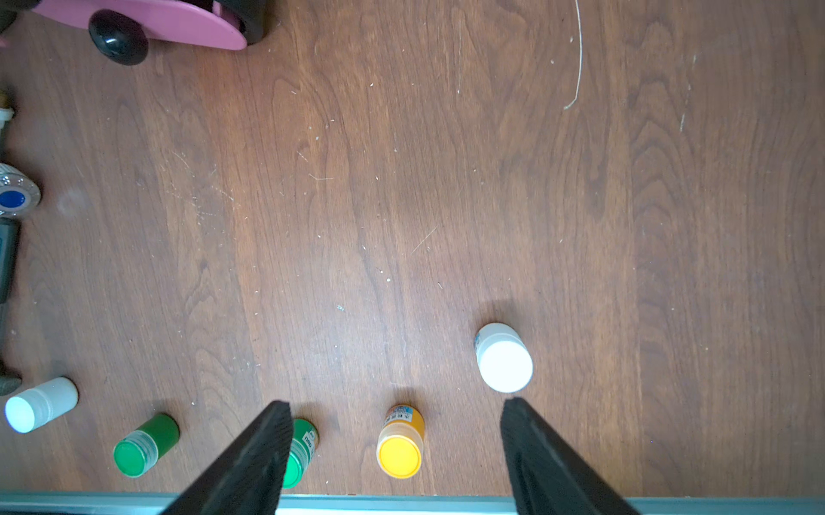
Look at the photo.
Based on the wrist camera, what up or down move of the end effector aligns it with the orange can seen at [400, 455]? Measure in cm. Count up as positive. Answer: -12.4
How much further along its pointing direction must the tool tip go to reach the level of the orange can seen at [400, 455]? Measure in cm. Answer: 6.2
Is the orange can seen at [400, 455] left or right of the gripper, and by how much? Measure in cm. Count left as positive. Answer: 0.2
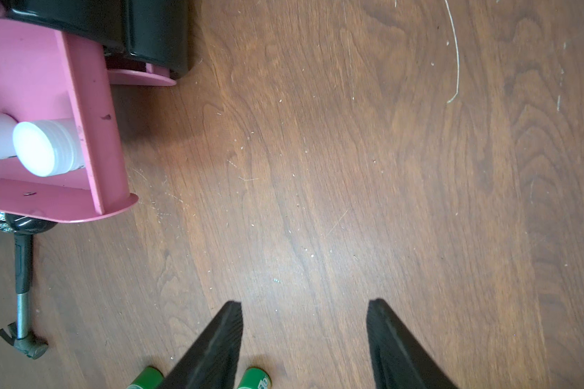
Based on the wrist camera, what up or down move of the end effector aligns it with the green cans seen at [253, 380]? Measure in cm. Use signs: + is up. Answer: -19.3
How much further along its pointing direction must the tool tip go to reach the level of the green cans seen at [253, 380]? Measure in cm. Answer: 7.0
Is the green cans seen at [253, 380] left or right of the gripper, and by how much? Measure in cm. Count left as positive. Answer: 5.8
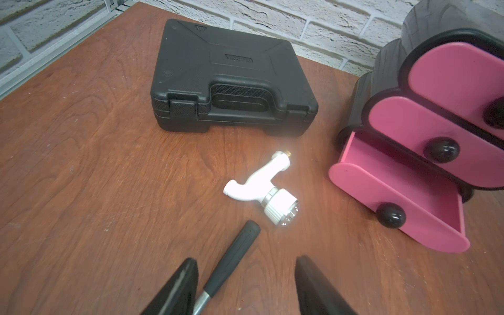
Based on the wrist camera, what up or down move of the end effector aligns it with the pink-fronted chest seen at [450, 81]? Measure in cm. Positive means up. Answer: 7.5
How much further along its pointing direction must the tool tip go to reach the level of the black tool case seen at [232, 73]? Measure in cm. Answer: 21.6
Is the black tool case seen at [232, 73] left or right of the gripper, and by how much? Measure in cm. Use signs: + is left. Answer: 2.3
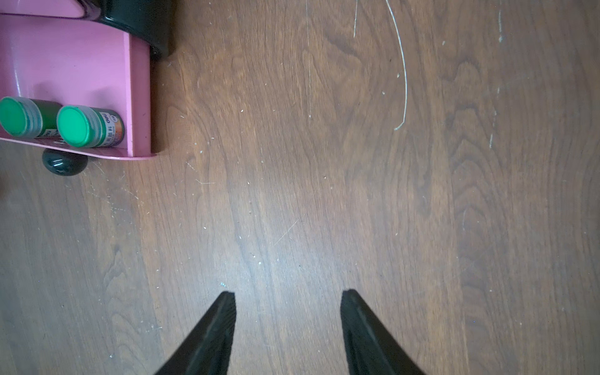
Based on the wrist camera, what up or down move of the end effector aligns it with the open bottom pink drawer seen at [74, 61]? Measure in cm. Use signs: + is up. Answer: 9.7
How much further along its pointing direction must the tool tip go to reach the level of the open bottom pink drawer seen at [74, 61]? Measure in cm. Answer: 17.9
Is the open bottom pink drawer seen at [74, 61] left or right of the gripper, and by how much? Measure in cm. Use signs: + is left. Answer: 22.4
